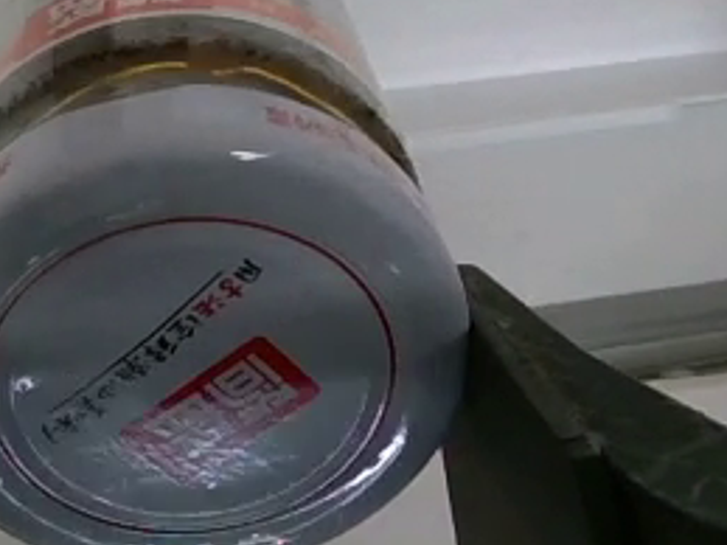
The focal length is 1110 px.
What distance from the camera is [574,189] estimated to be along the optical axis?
356 millimetres

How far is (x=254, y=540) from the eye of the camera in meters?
0.138

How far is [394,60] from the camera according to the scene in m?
0.316

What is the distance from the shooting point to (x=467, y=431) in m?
0.127

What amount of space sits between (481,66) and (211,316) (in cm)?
22.2

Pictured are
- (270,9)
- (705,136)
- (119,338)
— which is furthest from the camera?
(705,136)

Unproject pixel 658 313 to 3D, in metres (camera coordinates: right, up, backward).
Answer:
(0.098, -0.013, -0.387)

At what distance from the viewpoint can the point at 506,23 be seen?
0.321m

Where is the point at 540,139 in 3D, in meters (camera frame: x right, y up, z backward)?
(0.054, 0.041, -0.345)

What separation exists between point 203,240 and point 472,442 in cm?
3.7

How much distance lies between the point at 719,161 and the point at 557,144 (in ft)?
0.188

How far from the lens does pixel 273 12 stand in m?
0.140

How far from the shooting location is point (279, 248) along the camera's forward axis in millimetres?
115

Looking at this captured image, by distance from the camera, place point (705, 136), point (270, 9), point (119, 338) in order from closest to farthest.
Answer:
point (119, 338)
point (270, 9)
point (705, 136)

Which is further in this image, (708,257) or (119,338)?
(708,257)

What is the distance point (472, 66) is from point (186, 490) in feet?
0.711

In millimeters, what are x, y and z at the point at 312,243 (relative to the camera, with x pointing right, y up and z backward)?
(-5, 3, -115)

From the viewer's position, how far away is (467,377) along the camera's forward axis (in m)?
0.126

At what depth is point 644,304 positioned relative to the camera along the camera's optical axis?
0.383m

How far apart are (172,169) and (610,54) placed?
9.82 inches

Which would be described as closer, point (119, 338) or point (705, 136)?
point (119, 338)

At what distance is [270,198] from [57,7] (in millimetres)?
49
